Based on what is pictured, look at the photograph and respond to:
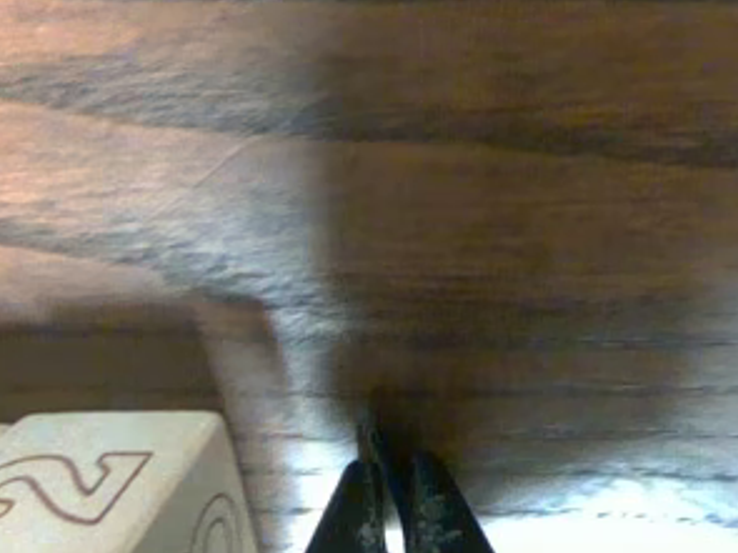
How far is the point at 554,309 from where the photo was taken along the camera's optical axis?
86mm

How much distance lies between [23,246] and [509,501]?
0.065 metres

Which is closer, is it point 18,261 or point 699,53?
point 699,53

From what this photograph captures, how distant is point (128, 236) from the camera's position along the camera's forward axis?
3.69 inches

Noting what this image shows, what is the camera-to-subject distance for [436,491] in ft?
0.274

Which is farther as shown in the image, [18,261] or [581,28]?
[18,261]

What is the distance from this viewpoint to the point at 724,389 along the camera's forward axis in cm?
8.5

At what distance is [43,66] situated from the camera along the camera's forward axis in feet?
0.288

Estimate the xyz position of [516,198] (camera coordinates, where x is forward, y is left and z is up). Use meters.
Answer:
(0.082, -0.015, 0.008)

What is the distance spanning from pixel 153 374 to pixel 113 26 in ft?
0.136

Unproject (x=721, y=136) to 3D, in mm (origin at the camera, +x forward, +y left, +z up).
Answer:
(75, -33, 13)

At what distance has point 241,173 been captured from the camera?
0.288 feet

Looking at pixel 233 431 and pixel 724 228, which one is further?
pixel 233 431

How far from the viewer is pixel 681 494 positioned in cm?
9.1

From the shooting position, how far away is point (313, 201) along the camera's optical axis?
3.42 inches

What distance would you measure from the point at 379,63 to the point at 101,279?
0.043m

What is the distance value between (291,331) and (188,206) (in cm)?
1.8

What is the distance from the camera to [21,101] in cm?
9.0

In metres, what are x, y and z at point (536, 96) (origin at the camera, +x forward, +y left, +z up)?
(0.078, -0.016, 0.017)

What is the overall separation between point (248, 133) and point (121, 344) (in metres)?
0.032
